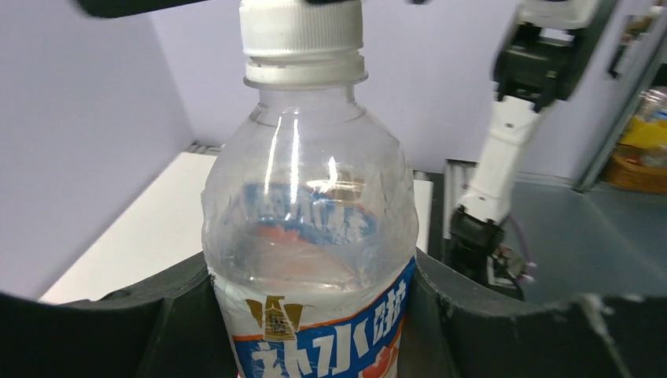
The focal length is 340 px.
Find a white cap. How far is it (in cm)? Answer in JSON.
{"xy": [302, 37], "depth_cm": 7.5}
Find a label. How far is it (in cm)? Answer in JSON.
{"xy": [344, 346], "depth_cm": 8.9}
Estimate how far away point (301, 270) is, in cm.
8.1
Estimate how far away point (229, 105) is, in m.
0.93
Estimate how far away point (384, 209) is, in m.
0.09
